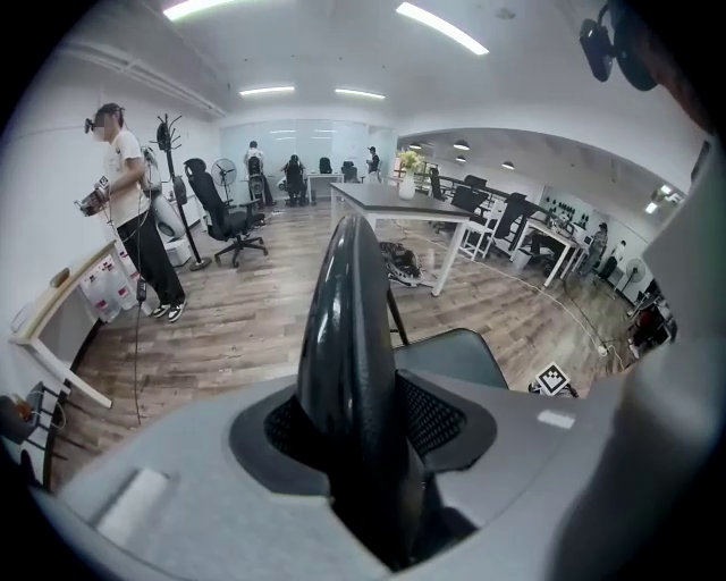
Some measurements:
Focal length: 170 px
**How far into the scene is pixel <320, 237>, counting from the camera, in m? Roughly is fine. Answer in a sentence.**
In this image, the depth of pixel <320, 237> is roughly 2.40m.

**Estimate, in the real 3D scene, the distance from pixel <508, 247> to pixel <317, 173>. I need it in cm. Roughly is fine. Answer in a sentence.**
The distance separating pixel <508, 247> and pixel <317, 173> is roughly 513cm.

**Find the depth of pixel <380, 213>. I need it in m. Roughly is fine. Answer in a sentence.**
The distance between the lens and pixel <380, 213> is 0.85m.

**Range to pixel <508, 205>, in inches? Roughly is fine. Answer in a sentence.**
Pixel <508, 205> is at a depth of 79in.

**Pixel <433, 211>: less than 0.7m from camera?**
no

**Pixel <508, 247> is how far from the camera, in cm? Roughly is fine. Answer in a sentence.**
The camera is separated from pixel <508, 247> by 245cm.

